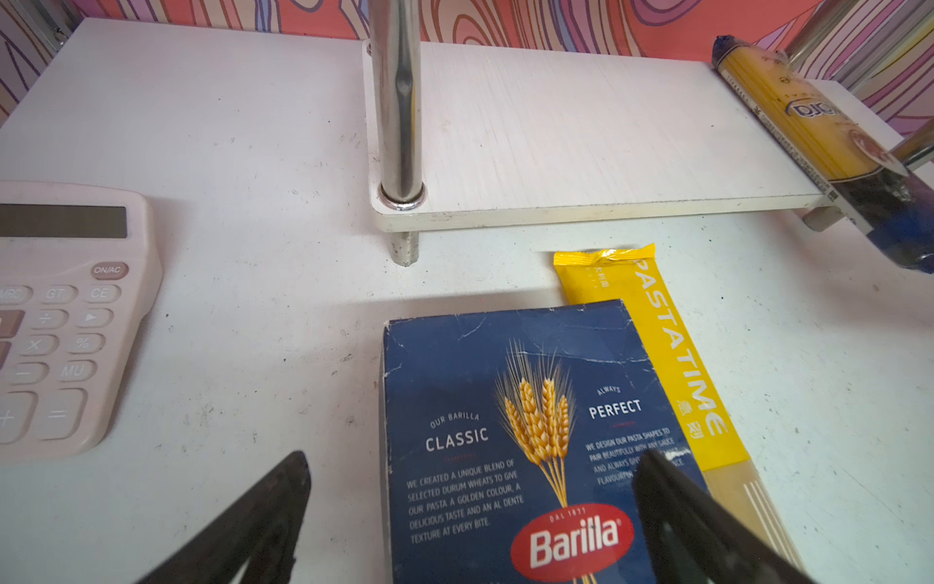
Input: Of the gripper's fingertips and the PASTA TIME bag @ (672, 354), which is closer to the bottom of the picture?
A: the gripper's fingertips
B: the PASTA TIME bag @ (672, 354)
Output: A: the gripper's fingertips
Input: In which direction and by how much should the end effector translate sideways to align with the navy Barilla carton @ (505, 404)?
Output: right 0.7 inches
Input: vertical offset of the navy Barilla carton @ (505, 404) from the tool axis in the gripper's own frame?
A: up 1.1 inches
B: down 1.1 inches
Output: B: down 1.1 inches
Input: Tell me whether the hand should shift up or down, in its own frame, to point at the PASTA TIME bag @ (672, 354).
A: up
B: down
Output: B: down
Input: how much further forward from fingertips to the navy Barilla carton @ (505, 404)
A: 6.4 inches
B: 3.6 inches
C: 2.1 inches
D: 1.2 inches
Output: C: 2.1 inches
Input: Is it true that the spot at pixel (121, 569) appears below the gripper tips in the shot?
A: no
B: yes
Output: B: yes
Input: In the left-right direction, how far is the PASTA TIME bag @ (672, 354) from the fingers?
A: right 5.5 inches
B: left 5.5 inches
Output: A: right 5.5 inches
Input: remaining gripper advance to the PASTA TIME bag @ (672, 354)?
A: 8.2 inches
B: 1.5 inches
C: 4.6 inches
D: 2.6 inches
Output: C: 4.6 inches
